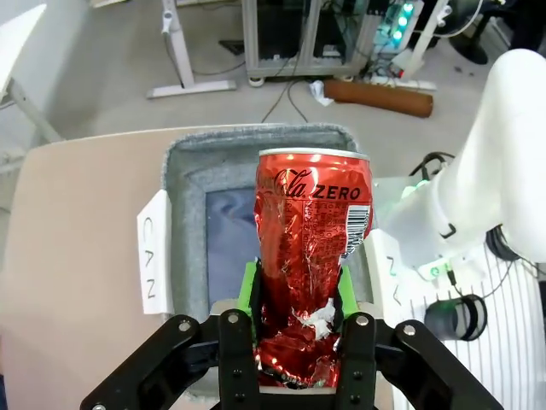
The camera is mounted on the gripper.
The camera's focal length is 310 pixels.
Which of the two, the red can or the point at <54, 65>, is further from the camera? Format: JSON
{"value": "point at <54, 65>"}
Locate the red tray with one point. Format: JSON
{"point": null}
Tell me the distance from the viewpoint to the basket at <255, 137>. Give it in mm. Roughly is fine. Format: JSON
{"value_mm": 365}
